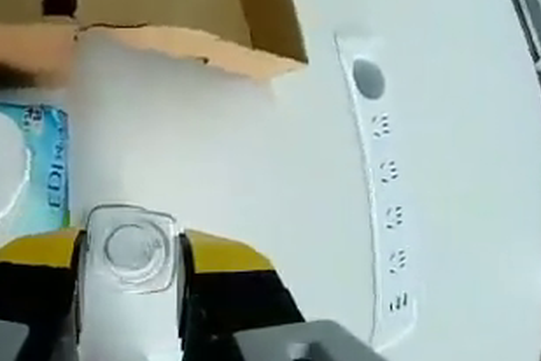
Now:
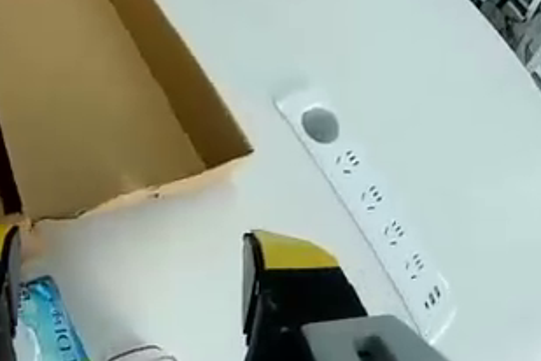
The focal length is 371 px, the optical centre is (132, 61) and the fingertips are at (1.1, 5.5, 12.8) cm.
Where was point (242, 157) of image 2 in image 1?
[295, 61]
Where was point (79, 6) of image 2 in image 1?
out of view
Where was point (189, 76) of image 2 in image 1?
out of view
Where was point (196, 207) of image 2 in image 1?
[233, 96]
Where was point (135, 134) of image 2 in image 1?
out of view
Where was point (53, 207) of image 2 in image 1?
[112, 22]
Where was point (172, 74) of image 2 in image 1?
out of view
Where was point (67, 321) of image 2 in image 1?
[66, 161]
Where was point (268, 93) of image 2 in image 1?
[333, 29]
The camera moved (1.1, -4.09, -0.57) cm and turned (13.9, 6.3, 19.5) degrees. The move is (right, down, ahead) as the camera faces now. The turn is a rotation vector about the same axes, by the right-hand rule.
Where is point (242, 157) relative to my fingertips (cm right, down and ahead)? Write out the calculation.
In image 1: (295, 61)
Lens distortion: too large to triangulate
Depth ≈ 25.1 cm
Right of the camera ≈ 7.8 cm
Down from the camera ≈ 6.8 cm
Offset = (right, down, depth) - fingertips = (7.8, 6.8, 25.1) - (1.1, 5.5, 12.8) = (6.7, 1.3, 12.3) cm
If I closed now, would that point be between the fingertips? no
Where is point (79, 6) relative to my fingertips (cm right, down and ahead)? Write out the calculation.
In image 1: out of view, so can't triangulate
Depth ≈ 33.4 cm
Right of the camera ≈ -4.9 cm
Down from the camera ≈ -5.1 cm
Offset = (right, down, depth) - fingertips = (-4.9, -5.1, 33.4) - (1.1, 5.5, 12.8) = (-6.0, -10.6, 20.6) cm
If I closed now, would that point be between the fingertips? no
